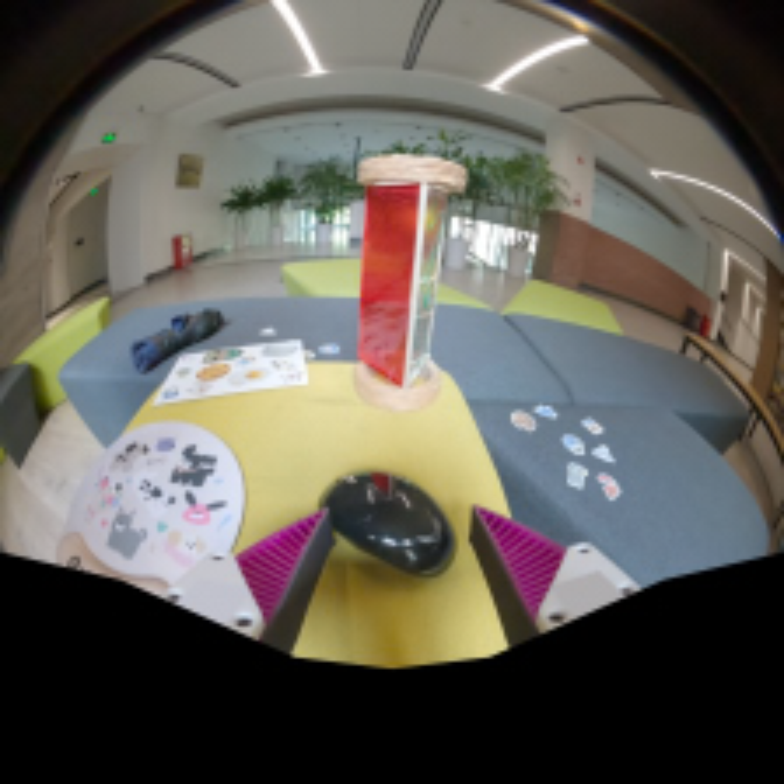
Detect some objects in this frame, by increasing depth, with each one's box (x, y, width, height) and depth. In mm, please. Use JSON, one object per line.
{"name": "small sticker", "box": [567, 462, 21, 28], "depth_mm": 314}
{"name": "small sticker", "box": [560, 434, 24, 21], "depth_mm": 366}
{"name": "white sticker sheet", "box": [154, 340, 154, 66], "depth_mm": 391}
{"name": "small sticker", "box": [511, 410, 25, 20], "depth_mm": 410}
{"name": "lime green bench", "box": [280, 259, 210, 49], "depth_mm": 1051}
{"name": "lime green bench", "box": [500, 280, 123, 56], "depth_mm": 1147}
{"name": "green potted plant", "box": [494, 150, 73, 126], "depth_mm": 3085}
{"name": "red fire extinguisher box", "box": [172, 234, 20, 36], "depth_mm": 3764}
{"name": "green potted plant", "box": [220, 182, 39, 66], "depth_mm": 4808}
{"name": "green potted plant", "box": [259, 175, 39, 70], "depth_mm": 4846}
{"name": "green potted plant", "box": [298, 158, 62, 87], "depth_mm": 5042}

